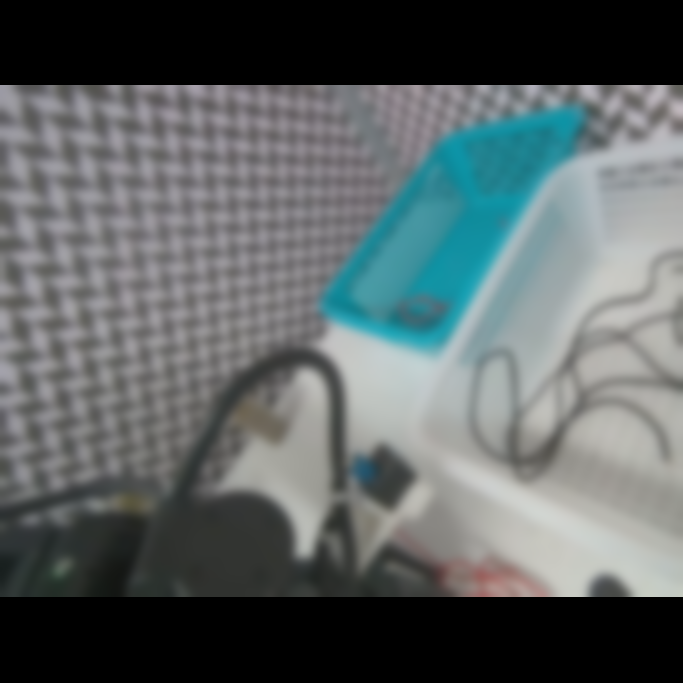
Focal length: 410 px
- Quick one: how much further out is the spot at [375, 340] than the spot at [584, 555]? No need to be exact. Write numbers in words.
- three hundred eighty-two millimetres
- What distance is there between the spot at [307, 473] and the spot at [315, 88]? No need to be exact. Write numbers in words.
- six hundred eight millimetres
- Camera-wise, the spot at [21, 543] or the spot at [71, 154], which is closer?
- the spot at [21, 543]
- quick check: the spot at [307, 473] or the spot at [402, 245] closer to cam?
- the spot at [307, 473]
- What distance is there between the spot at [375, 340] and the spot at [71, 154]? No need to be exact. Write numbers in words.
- four hundred forty-nine millimetres
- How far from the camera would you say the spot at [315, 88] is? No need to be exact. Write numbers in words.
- seven hundred fifty-five millimetres
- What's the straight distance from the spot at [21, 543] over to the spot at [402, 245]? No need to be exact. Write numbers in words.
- five hundred fifty-two millimetres
